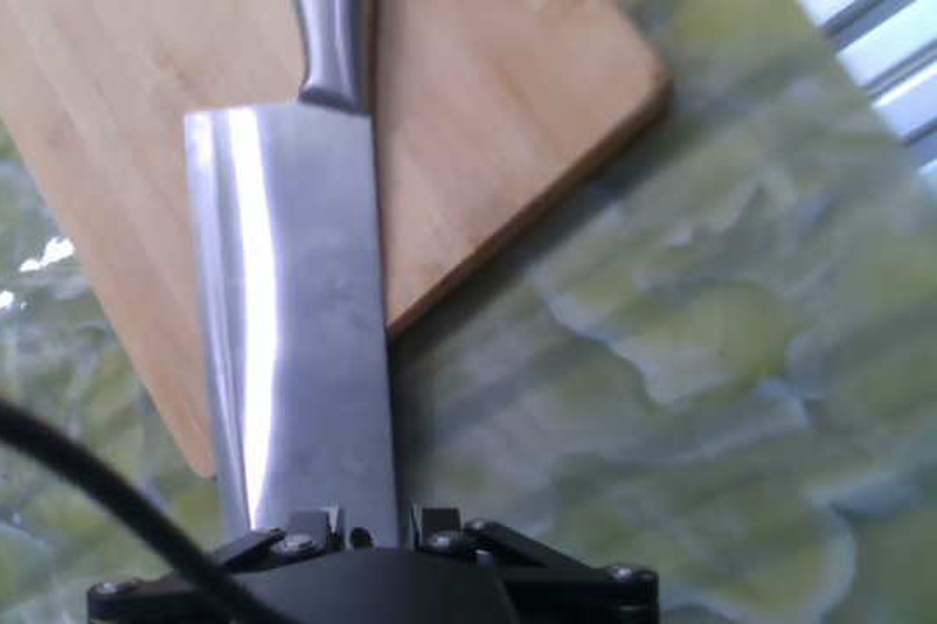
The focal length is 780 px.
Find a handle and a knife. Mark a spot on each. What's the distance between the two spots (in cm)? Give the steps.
Handle: at (334, 71), depth ~ 27.3 cm
Knife: at (283, 184), depth ~ 28.8 cm
Difference across the image ~ 4.2 cm
Depth difference = 28.8 - 27.3 = 1.5 cm
Total distance = sqrt(difference across the image**2 + depth difference**2) = sqrt(4.2**2 + 1.5**2) = 4.5 cm
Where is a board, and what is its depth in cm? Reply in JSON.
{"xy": [523, 80], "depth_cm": 25.4}
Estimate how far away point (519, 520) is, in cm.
27.8
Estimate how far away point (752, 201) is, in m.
0.238
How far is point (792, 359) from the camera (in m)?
0.234
